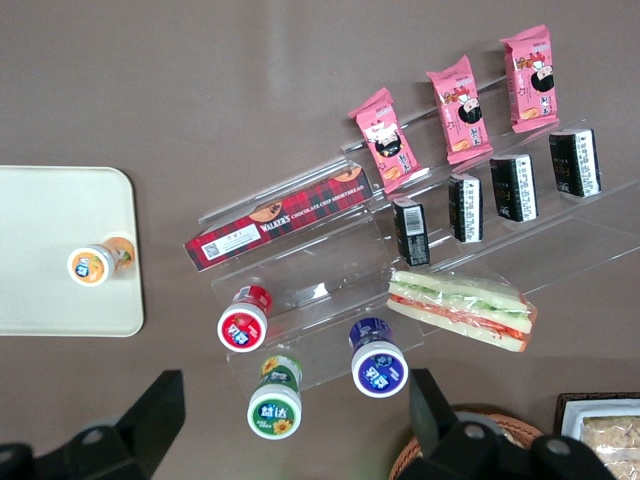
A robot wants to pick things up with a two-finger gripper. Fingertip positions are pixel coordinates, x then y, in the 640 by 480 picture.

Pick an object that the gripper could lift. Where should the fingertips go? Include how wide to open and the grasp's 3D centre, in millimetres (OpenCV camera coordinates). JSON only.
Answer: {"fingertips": [[87, 236], [115, 283]], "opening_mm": 74, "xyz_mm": [-311, 28, 534]}

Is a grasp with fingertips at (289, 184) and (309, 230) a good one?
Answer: Yes

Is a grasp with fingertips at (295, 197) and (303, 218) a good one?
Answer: No

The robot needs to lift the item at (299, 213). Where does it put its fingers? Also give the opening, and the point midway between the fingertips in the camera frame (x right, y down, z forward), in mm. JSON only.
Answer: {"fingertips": [[269, 192], [290, 238]], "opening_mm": 66, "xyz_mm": [-57, -32, 497]}

